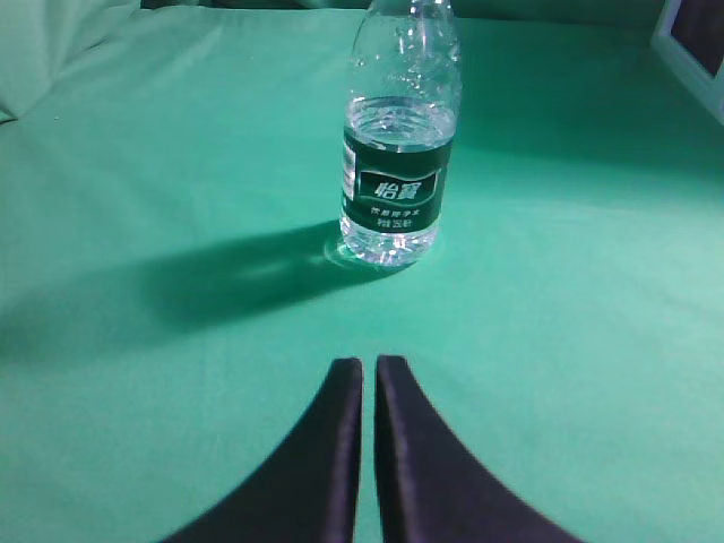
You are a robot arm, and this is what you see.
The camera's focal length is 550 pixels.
- the desk @ (171, 169) vs pixel (358, 204), which is further away
= desk @ (171, 169)
- am i right that pixel (707, 20) is further from camera than pixel (692, 516)
(Y/N)
= Y
- What's the z-distance of pixel (646, 442) from the camera in cm? Just the number.
= 25
